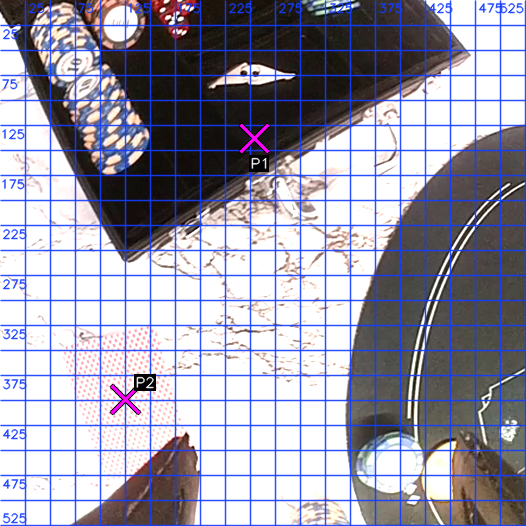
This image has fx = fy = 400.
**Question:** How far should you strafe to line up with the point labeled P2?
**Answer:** 11.6 centimeters to the left.

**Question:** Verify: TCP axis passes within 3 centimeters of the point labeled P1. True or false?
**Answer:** False.

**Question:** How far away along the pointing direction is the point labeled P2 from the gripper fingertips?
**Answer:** About 8.8 centimeters, forward only.

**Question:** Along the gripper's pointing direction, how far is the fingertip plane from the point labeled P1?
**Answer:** Approximately 19.7 centimeters.

